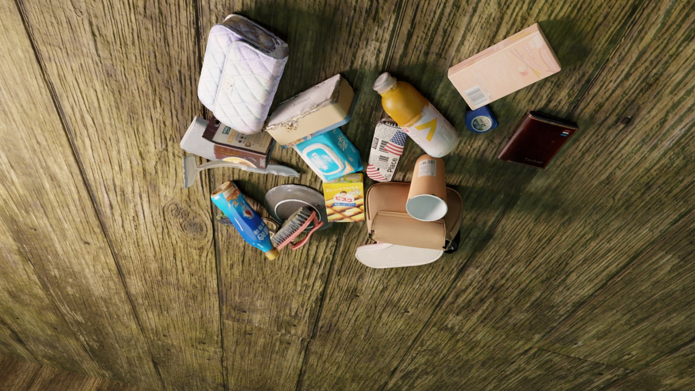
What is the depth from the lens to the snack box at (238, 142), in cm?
97.1
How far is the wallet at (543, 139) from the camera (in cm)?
92.3
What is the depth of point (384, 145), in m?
0.964
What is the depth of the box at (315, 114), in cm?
91.1
